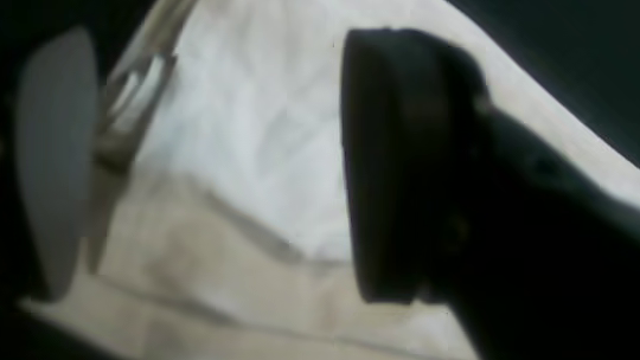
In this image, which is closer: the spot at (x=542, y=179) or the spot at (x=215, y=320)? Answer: the spot at (x=542, y=179)
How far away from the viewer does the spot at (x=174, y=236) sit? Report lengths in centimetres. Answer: approximately 22.6 cm
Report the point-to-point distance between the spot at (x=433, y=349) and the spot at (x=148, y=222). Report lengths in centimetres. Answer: approximately 13.9 cm
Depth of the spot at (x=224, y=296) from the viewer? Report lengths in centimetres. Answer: approximately 23.8 cm
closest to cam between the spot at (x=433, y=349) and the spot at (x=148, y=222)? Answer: the spot at (x=148, y=222)
